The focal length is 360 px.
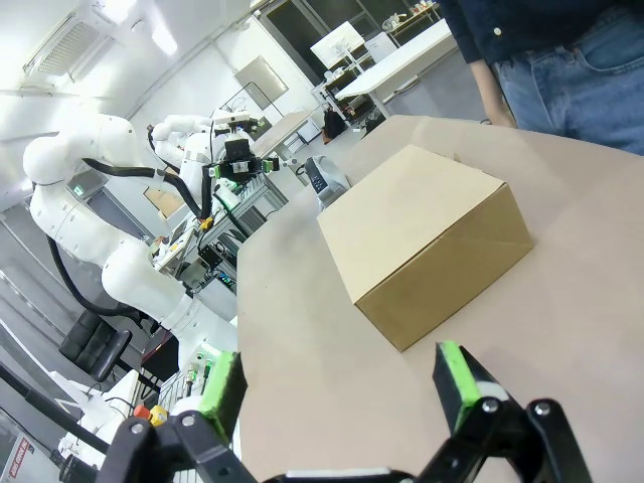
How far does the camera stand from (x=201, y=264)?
251.9 centimetres

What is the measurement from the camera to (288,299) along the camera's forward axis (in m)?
0.612

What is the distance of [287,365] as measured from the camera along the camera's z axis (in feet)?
1.568

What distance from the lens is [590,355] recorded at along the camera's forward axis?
22.0 cm

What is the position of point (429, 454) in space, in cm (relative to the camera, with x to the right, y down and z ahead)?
(8.8, 16.8, 25.7)

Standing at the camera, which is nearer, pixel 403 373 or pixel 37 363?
pixel 403 373

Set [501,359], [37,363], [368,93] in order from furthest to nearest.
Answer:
[368,93]
[37,363]
[501,359]

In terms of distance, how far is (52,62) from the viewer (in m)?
2.016

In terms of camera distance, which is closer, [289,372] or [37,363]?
[289,372]

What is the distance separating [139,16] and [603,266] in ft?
12.242

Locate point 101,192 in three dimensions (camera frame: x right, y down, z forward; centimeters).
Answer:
(-373.7, -96.5, 529.8)

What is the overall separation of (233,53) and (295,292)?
5805mm

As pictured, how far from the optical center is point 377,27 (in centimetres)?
576.0

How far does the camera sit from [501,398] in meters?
0.098

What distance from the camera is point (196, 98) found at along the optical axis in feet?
17.413

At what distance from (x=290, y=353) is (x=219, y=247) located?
199.0 cm

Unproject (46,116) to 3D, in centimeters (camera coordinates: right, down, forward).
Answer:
(-269.8, -130.8, 265.3)

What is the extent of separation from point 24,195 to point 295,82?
4.470 m

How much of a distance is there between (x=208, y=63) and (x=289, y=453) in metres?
6.078

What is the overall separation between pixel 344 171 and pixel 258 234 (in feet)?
0.973

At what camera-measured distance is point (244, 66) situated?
529.9 cm

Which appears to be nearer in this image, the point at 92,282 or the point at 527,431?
the point at 527,431

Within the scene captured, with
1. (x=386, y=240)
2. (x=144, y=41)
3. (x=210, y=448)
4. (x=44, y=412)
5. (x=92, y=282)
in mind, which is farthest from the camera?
(x=92, y=282)
